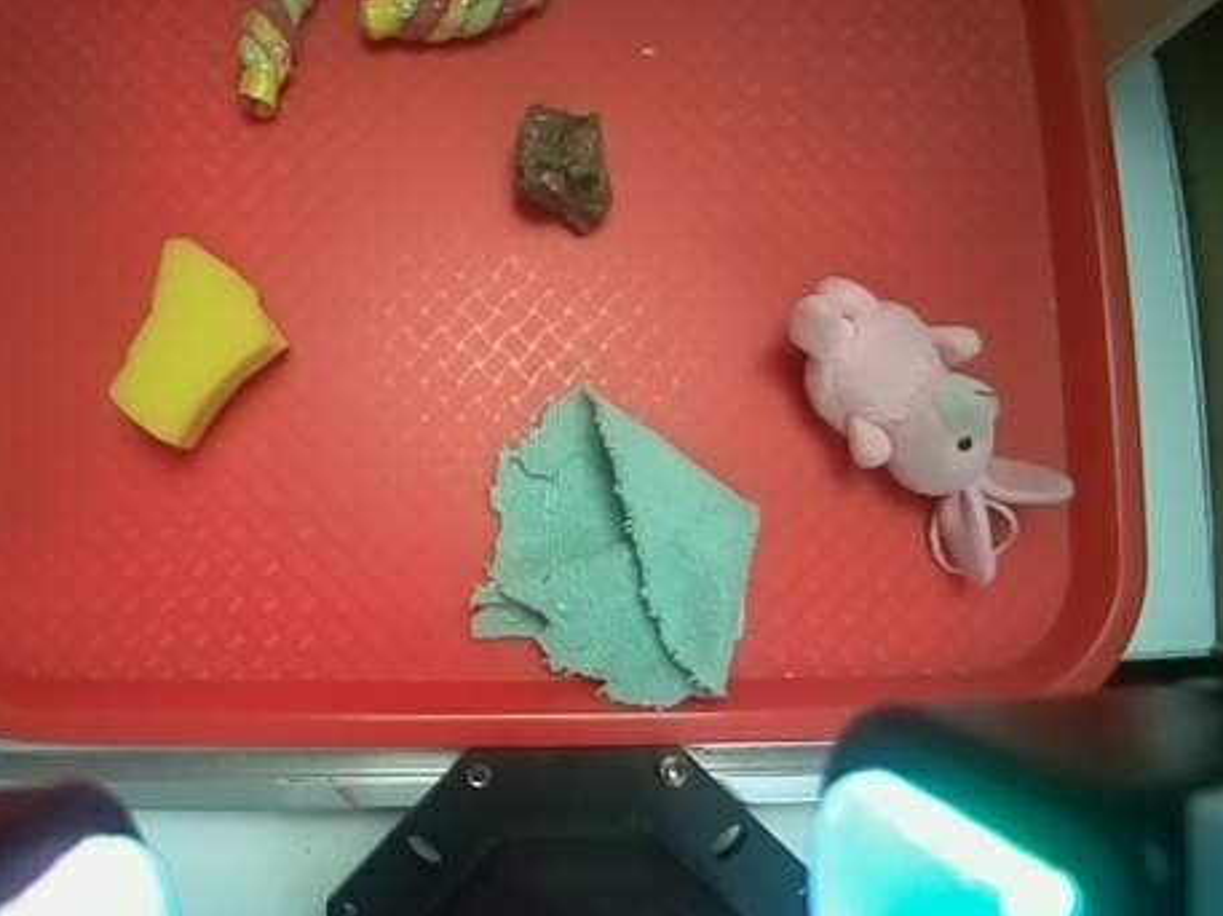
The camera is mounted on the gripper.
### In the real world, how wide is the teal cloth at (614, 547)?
9.2 cm

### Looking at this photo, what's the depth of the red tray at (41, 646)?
29.7 cm

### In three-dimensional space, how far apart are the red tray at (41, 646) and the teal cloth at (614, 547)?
19.7 cm

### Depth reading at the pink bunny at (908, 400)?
28.0 cm

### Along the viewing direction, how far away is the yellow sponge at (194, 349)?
27.0 cm

